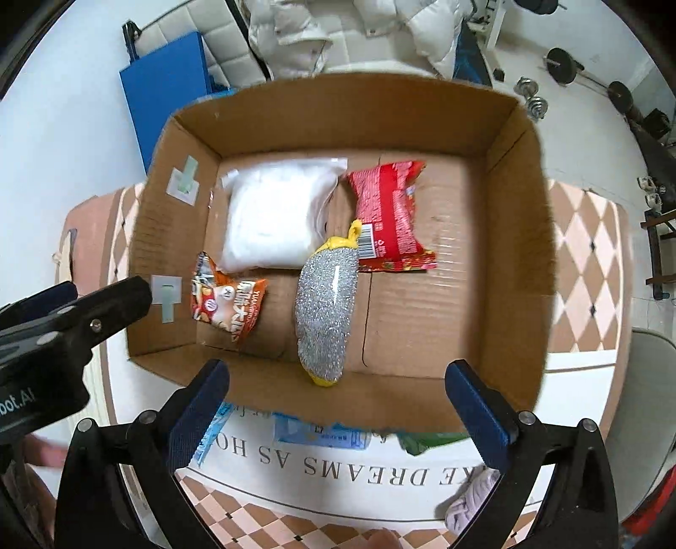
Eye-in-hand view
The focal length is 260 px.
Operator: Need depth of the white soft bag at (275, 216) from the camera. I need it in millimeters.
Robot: 207 mm
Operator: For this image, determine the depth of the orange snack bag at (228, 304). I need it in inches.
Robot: 8.5 in
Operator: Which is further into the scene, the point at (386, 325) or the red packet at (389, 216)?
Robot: the point at (386, 325)
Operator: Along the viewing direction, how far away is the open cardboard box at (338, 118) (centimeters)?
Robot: 20.5 cm
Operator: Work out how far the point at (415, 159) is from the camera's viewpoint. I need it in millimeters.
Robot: 240 mm
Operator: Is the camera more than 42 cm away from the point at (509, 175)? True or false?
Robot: false
